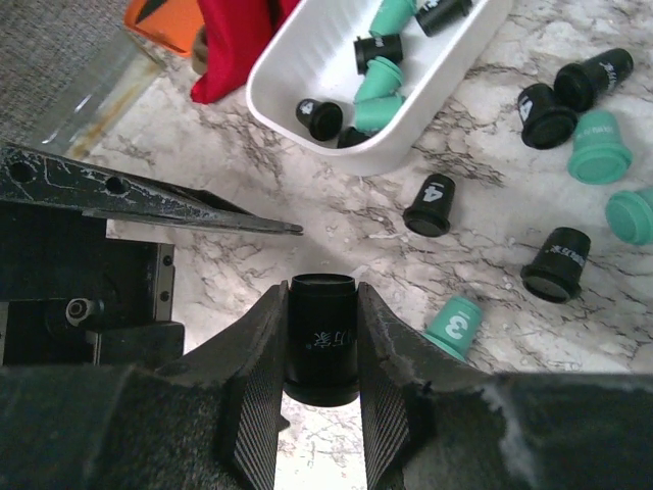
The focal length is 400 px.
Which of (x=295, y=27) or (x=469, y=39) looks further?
(x=295, y=27)

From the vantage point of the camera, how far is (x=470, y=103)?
1.109 ft

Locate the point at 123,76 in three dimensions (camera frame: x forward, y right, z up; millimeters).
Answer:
(549, -283, 237)

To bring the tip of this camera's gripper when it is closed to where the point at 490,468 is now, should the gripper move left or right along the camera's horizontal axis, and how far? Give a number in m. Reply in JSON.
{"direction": "right", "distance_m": 0.020}

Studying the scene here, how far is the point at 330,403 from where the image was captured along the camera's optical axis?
13.8cm

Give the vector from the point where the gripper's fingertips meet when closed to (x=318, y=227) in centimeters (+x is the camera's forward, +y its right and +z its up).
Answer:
(21.3, -0.3, 3.6)

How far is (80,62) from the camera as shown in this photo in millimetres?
589

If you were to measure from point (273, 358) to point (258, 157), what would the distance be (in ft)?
1.15

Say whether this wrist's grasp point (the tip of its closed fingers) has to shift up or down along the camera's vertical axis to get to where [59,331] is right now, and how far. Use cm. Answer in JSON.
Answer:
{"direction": "down", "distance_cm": 2.1}

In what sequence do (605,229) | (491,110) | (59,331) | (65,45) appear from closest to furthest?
(59,331) → (605,229) → (491,110) → (65,45)

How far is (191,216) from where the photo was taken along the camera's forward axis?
17.3 centimetres

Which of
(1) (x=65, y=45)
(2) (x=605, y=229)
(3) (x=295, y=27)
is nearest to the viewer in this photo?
(2) (x=605, y=229)

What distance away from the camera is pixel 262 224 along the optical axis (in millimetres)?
179

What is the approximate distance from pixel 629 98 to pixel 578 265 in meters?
0.14

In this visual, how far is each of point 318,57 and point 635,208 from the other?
0.30m

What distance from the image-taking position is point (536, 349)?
0.868 feet

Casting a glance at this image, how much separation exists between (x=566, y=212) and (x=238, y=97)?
35.6 centimetres

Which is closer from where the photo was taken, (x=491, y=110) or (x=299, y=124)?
(x=491, y=110)

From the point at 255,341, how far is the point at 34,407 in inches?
2.35

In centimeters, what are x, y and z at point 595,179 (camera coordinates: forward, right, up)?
(27.2, 18.3, 4.7)

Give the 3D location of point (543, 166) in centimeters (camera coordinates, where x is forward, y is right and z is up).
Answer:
(29.9, 16.1, 6.0)

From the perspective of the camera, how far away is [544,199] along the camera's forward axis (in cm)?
29.1

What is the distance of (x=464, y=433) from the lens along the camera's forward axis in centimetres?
4.1

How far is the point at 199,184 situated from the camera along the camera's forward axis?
44.1 centimetres

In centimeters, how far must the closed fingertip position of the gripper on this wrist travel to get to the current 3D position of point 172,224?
7.5

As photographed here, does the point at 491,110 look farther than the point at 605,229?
Yes

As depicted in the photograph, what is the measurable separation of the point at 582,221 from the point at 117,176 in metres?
0.29
